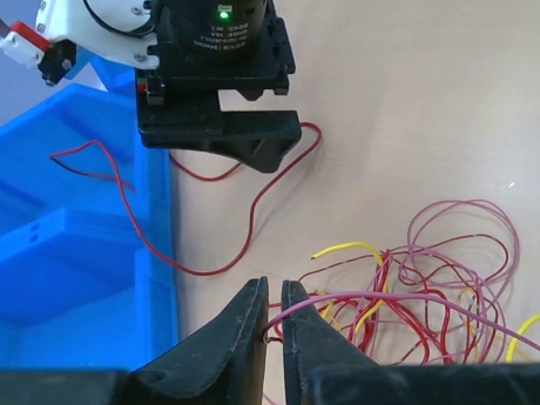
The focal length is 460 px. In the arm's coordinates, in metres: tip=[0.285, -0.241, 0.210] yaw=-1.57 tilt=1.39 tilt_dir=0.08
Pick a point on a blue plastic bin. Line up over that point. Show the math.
Blue plastic bin: pixel (36, 276)
Where the gripper would land: (413, 382)
Gap right in the picture ≈ -0.292 m
Gap up in the picture ≈ 0.100 m
Picture right, in the arm's axes = (cos(yaw), sin(yaw)) = (cos(-1.57), sin(-1.57)) = (0.001, -1.000)
Picture up, in the arm's axes = (-sin(yaw), cos(yaw)) = (1.000, 0.001)
Move = gap right × picture right + gap up × picture up = -0.292 × (0.001, -1.000) + 0.100 × (1.000, 0.001) = (0.100, 0.292) m
New position = tip + move = (0.285, -0.241) + (0.100, 0.292) = (0.385, 0.051) m
Distance to move = √(0.100² + 0.292²) = 0.309 m
Lined up already (within 0.02 m)? 0.309 ≥ 0.02, so no
